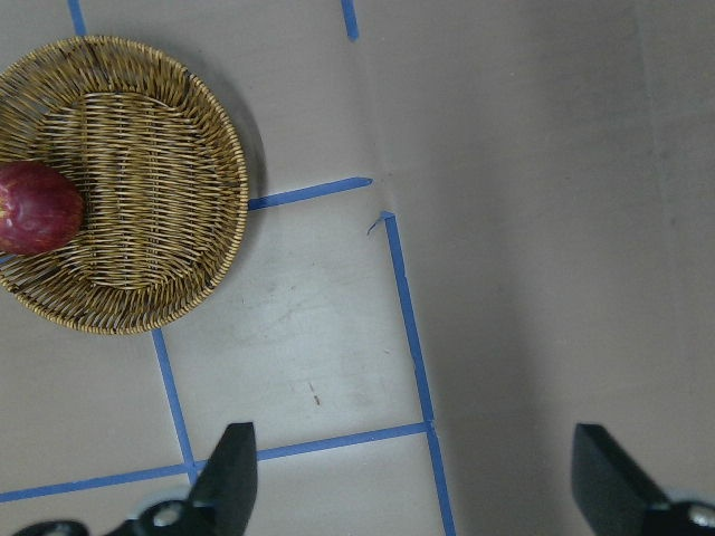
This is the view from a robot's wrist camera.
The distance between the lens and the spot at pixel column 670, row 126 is 0.441 meters.
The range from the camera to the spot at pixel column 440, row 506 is 0.494 meters.
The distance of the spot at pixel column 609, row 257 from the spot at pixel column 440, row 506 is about 0.278 meters.
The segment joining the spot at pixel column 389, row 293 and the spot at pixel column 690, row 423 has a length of 0.304 meters.
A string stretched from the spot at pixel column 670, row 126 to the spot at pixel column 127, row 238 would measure 0.481 meters.
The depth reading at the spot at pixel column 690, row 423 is 0.479 meters.
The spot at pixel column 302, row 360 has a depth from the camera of 0.481 meters.
